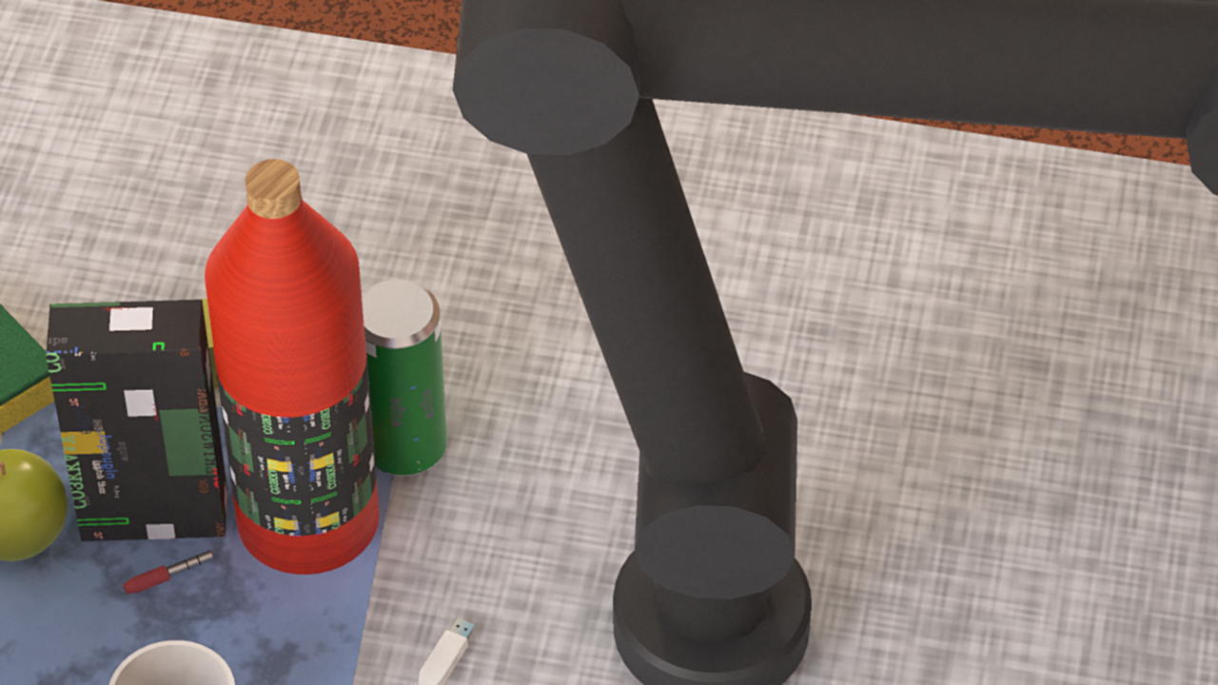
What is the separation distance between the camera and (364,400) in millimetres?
2107

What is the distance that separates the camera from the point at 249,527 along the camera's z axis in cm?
217.3

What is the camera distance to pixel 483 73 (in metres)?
1.73

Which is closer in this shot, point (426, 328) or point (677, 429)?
point (677, 429)

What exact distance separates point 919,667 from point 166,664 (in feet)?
1.47

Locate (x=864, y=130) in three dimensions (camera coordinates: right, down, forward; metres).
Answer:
(0.173, -0.143, 2.424)

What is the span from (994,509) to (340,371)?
435 millimetres

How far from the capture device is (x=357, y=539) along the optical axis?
218.5 cm

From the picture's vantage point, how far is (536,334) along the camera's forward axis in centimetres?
231.0

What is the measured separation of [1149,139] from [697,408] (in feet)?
4.51

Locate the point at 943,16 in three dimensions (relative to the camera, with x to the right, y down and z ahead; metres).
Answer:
(0.164, -0.159, 1.756)

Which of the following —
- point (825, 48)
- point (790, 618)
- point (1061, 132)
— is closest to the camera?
point (825, 48)

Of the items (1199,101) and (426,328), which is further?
(426,328)

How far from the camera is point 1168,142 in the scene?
3.23m

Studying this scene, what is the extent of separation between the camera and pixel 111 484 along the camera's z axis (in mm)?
2160

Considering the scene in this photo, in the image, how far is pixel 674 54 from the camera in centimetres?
174.3

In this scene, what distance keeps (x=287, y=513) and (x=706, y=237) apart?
1.247 ft
